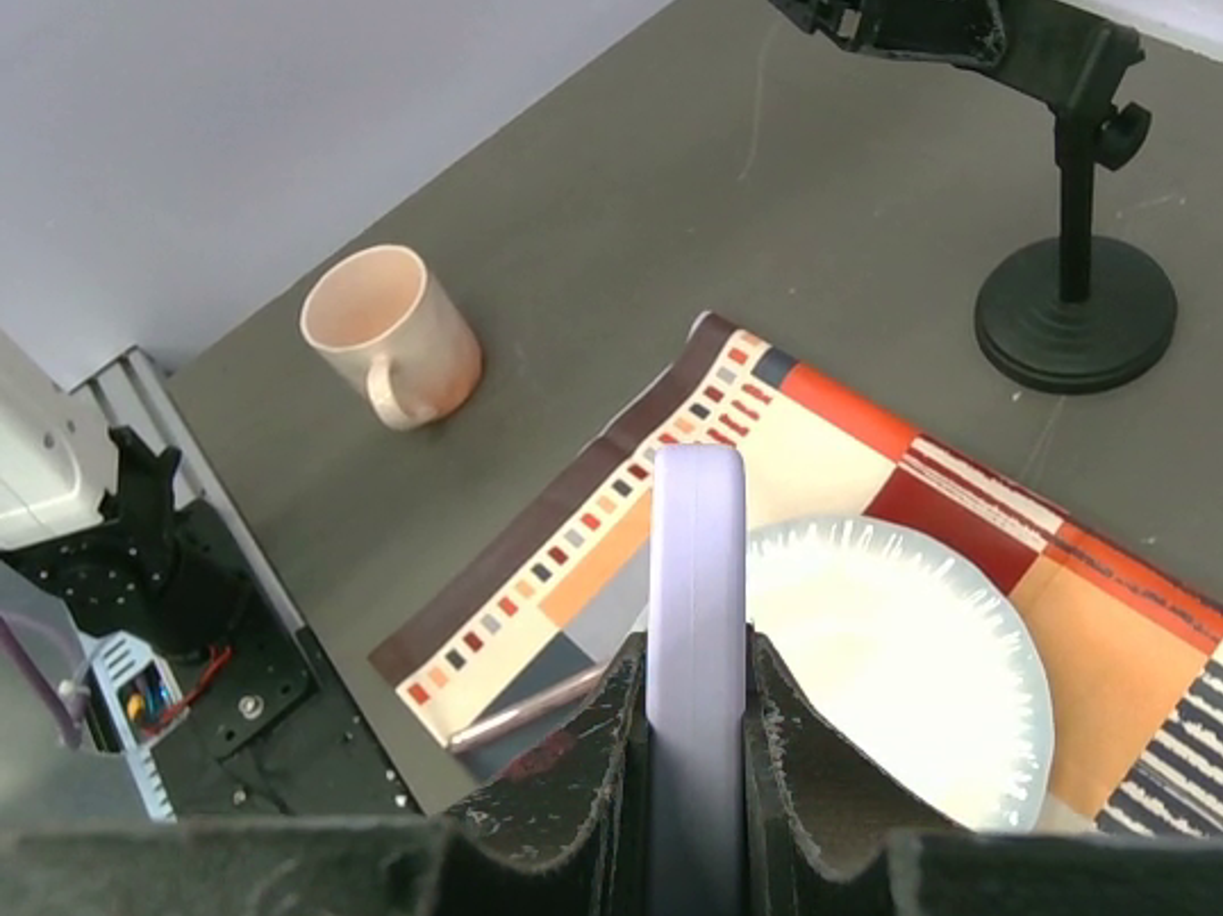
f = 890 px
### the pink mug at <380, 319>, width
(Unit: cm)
8.3

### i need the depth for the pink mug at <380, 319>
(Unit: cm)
59.5

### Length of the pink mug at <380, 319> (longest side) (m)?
0.120

